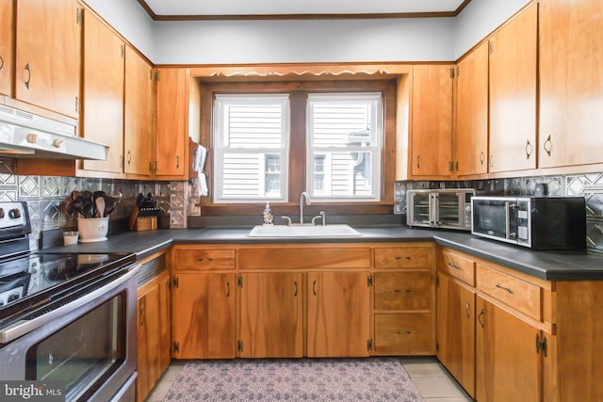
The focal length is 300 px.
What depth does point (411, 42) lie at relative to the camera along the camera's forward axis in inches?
96.0

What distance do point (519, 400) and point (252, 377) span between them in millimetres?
1490

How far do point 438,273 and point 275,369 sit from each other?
4.37 feet

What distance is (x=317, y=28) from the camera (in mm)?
2434

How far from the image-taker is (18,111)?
1.04 meters

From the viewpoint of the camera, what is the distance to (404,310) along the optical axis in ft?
7.08

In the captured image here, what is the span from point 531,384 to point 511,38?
1.89m

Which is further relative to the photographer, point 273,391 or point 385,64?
point 385,64

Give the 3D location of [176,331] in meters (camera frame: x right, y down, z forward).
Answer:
(-0.88, 0.93, 2.11)

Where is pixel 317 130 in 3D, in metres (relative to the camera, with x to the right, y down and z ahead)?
(0.15, -0.67, 2.83)

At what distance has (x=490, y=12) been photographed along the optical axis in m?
2.05

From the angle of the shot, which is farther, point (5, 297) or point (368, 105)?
point (368, 105)

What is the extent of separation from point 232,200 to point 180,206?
457mm

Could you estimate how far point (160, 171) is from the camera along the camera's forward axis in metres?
2.46

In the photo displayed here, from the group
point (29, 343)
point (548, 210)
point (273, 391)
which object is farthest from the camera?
point (273, 391)

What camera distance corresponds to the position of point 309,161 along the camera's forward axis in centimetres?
282

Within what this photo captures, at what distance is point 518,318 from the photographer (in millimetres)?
1372

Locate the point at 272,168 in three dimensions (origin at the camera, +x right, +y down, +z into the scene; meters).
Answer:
(-0.27, -0.31, 2.84)

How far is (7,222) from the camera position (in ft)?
4.78

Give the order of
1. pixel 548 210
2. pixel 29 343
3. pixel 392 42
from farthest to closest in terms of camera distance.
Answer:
pixel 392 42 > pixel 548 210 > pixel 29 343

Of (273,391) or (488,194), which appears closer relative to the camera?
(273,391)

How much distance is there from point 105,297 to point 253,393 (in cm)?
111

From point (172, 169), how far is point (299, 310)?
1509 mm
